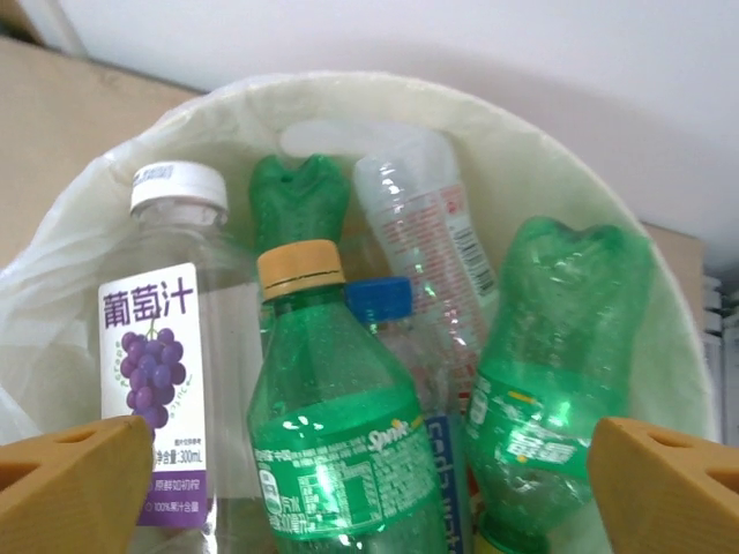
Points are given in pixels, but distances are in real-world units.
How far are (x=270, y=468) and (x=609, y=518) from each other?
0.10 meters

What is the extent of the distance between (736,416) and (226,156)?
0.61m

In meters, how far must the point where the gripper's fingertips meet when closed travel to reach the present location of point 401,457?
0.06

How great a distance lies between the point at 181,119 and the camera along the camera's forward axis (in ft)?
0.65

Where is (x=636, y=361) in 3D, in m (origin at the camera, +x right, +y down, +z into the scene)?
(0.118, 0.038, 0.198)

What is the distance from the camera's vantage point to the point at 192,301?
0.17m

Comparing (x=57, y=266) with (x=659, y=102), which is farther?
(x=659, y=102)

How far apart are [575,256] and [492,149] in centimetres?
7.9

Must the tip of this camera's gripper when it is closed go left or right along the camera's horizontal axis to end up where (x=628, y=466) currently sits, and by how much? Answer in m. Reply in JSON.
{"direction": "right", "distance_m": 0.046}

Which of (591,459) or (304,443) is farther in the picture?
(304,443)

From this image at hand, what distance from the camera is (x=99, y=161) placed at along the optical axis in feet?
0.60

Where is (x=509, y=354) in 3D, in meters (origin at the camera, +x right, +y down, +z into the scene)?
(0.059, 0.033, 0.186)

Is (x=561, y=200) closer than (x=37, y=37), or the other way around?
(x=561, y=200)

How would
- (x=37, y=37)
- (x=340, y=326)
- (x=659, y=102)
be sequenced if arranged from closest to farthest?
(x=340, y=326) → (x=659, y=102) → (x=37, y=37)

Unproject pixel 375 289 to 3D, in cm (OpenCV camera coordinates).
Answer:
(0.4, 0.7, 21.3)

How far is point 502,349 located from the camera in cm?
19.0

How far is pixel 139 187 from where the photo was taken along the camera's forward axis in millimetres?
192

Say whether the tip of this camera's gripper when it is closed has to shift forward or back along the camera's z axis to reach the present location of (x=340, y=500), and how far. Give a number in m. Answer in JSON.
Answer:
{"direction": "forward", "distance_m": 0.042}

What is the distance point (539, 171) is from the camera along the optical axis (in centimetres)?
22.1

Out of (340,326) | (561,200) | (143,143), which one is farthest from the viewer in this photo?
(561,200)

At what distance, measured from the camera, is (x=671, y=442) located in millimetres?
79

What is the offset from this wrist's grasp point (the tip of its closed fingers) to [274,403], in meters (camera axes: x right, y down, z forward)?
(-0.031, 0.008, 0.055)

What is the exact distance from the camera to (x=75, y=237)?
0.584 ft

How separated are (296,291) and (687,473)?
0.395 feet

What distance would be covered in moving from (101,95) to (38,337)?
527mm

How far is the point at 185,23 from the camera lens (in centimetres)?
52.3

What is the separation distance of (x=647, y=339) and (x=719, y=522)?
0.501 ft
